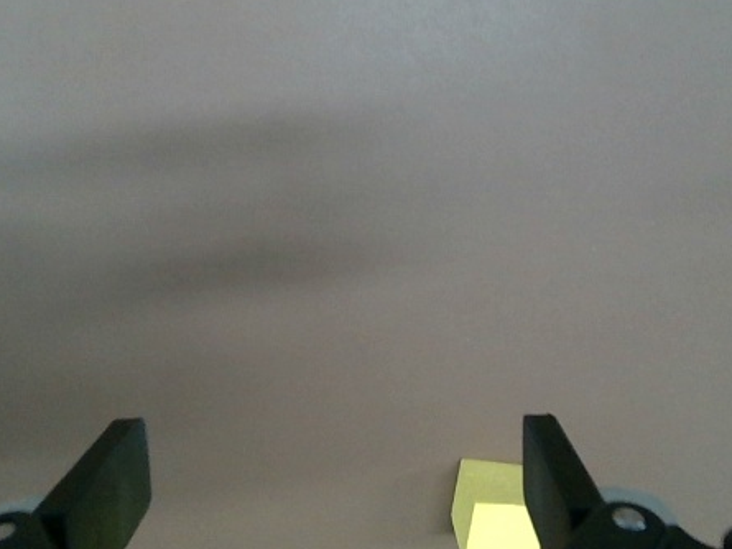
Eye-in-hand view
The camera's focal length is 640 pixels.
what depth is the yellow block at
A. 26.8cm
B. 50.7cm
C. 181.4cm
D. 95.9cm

B

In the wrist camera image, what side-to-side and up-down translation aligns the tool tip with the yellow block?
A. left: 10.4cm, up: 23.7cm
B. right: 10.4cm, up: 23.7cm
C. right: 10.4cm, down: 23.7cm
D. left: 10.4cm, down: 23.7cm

C

